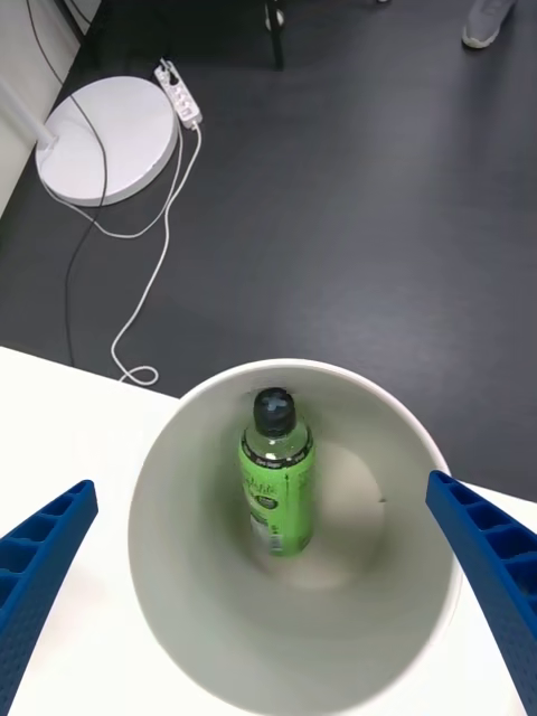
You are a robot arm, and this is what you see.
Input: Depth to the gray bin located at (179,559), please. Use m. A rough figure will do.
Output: ~0.3 m
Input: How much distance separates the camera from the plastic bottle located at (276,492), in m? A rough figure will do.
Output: ~0.3 m
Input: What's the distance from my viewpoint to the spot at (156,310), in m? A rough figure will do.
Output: ~1.4 m
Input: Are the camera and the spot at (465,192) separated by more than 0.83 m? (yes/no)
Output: Yes
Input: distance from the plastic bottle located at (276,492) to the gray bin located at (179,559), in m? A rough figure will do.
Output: ~0.1 m
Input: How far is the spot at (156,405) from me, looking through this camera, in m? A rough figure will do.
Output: ~0.5 m
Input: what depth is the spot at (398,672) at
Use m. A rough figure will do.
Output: ~0.2 m
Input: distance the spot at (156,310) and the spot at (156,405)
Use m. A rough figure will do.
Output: ~0.9 m
